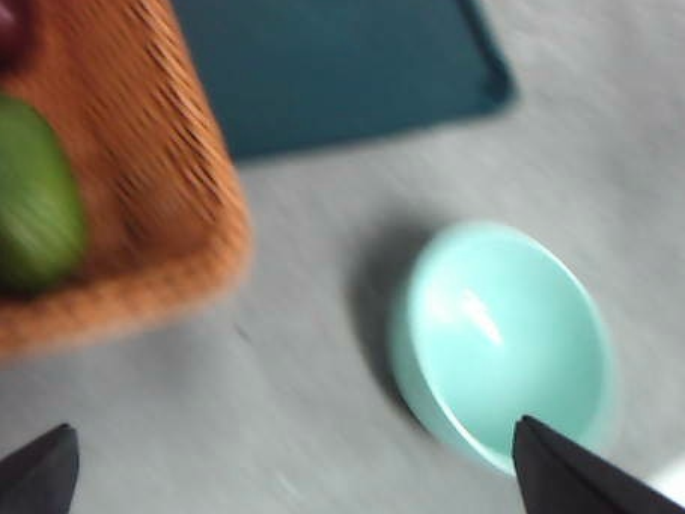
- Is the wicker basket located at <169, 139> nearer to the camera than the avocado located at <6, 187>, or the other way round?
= avocado
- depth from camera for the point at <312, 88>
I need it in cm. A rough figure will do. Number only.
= 41
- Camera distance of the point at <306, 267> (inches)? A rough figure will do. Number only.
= 14
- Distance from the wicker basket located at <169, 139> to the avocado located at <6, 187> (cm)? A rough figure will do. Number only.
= 8
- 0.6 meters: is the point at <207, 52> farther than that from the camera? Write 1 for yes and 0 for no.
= 0
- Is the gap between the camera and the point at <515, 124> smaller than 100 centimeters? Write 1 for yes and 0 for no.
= 1
